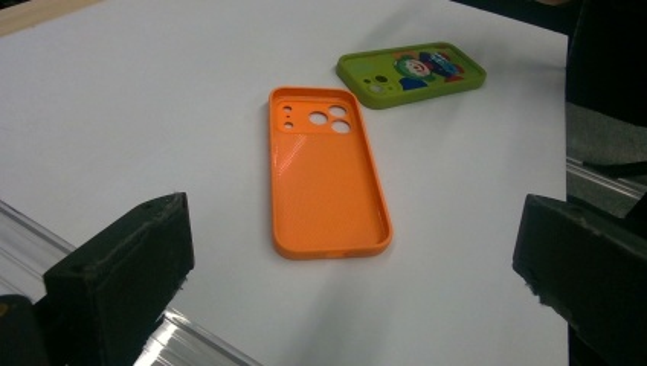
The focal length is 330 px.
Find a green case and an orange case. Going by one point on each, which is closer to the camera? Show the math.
Green case: pixel (394, 77), depth ≈ 32.2 cm
Orange case: pixel (328, 206), depth ≈ 22.4 cm
Depths: 22.4 < 32.2
Closer to the camera: orange case
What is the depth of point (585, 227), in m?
0.066
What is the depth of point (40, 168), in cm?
21.5
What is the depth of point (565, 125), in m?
0.331
